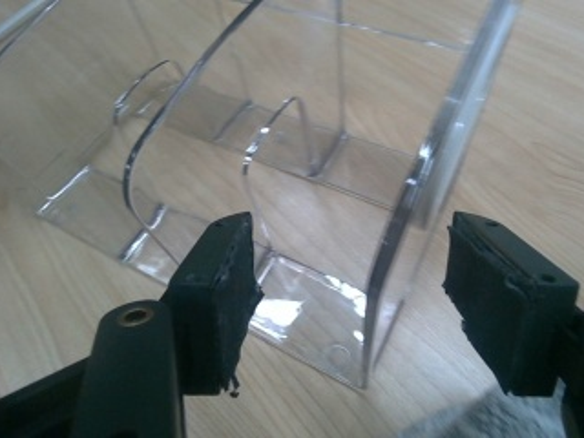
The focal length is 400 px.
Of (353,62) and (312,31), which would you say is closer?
(353,62)

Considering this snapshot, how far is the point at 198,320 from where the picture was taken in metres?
0.07

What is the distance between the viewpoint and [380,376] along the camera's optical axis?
190 mm

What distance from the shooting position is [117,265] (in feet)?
0.81

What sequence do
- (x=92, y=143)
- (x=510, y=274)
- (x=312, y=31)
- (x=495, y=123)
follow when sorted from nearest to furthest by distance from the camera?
(x=510, y=274) < (x=495, y=123) < (x=92, y=143) < (x=312, y=31)

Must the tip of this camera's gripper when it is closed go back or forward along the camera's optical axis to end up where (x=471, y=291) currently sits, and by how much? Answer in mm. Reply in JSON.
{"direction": "back", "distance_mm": 27}

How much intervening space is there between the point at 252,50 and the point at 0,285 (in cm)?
24.6

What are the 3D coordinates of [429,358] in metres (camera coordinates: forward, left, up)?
(0.190, -0.068, -0.068)

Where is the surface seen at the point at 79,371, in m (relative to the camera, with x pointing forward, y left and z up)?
(0.065, 0.034, -0.024)

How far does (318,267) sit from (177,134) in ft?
0.49

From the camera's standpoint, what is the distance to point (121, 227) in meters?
0.26

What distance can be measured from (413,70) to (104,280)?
0.842 feet

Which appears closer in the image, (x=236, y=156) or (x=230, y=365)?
(x=230, y=365)

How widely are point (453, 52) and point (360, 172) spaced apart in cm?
13.6

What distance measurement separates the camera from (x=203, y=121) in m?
0.30

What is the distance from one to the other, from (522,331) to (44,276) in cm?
26.4

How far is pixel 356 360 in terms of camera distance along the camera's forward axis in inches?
7.70

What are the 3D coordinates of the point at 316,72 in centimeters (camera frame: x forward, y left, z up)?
(30.8, -2.0, 11.5)

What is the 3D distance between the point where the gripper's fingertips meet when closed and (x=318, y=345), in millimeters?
108

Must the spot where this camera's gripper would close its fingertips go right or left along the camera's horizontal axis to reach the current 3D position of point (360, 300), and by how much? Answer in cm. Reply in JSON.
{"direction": "right", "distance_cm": 2.1}

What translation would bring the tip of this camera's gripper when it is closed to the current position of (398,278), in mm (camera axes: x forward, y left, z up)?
(102, -42, -26)

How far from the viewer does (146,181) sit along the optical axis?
0.906 ft

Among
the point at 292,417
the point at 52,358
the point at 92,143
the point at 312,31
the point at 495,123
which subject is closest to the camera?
the point at 292,417

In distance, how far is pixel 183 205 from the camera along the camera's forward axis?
26.1cm

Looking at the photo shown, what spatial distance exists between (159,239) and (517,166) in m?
0.23

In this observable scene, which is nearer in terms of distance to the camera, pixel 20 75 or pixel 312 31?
pixel 312 31

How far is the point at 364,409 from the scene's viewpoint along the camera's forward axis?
0.18 m
